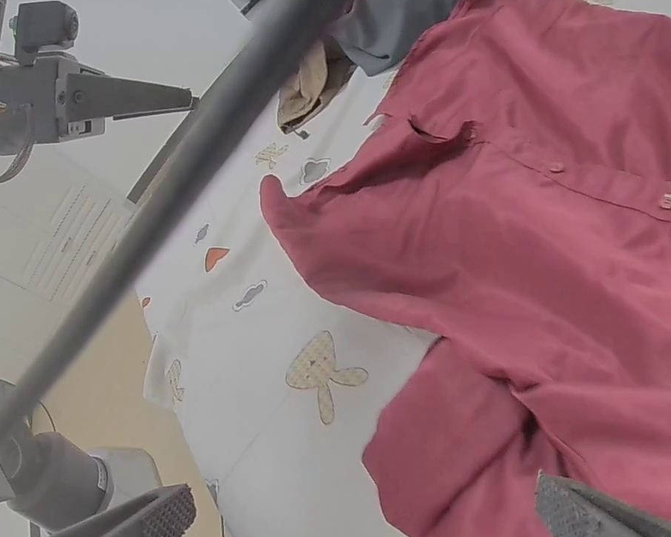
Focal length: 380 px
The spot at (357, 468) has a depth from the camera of 0.252 m.
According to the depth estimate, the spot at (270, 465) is 0.303 m from the camera.
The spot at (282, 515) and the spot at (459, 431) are 0.181 m apart.
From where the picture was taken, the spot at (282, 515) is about 0.270 m away.
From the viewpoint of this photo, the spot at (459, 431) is 0.178 m away.
